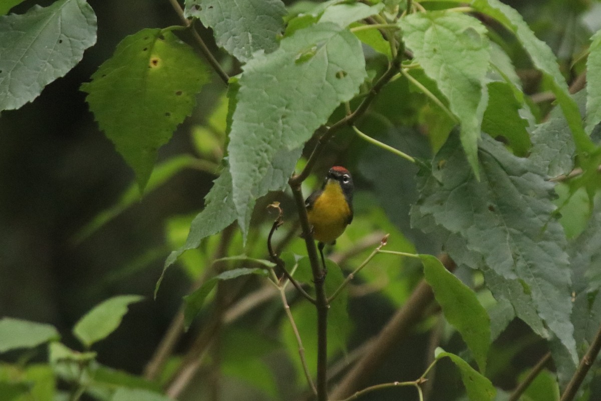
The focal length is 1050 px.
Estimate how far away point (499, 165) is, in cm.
94.4
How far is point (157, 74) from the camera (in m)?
1.045
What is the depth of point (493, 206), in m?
0.925
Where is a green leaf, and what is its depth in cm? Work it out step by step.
Pixel: (505, 226)
Endpoints: (445, 145), (576, 359)
Size in pixels = √((576 − 445)² + (359 − 145)²) = 251 px
Actual size ≈ 22.0 cm
Depth = focal length × actual size / size in pixels = 1050 × 22.0 / 251 = 92.0 cm
